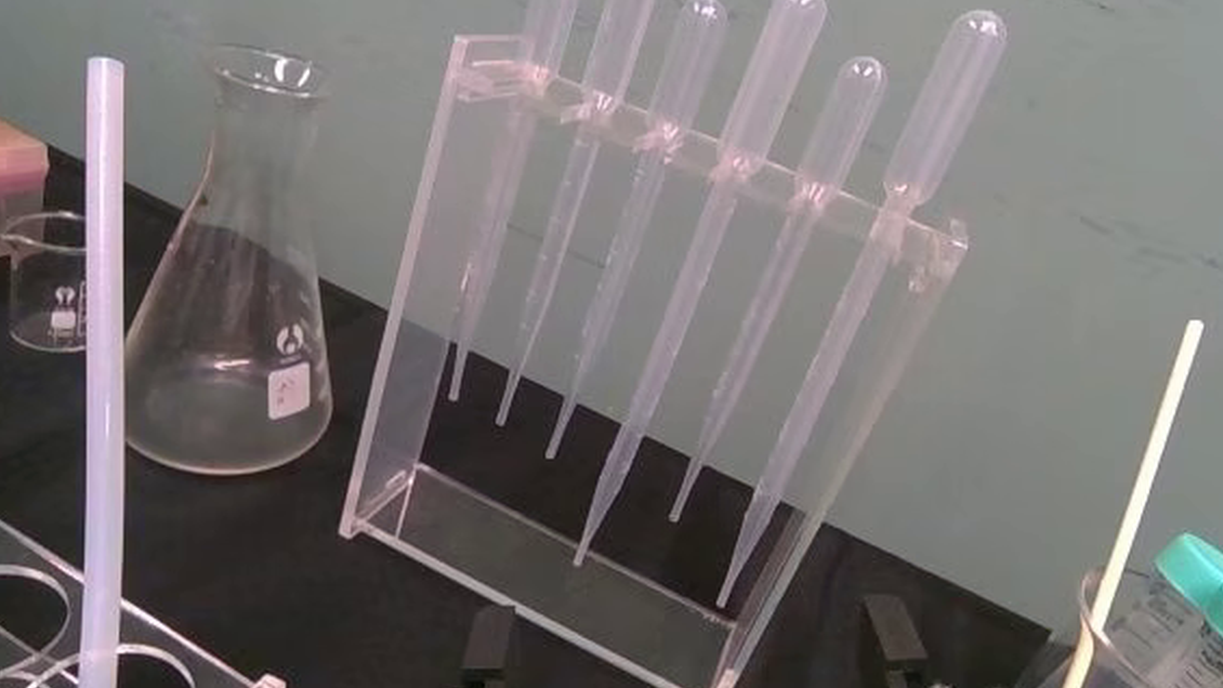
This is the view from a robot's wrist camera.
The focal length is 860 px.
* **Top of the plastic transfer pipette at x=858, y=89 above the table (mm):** 217
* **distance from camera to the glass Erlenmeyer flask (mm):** 310
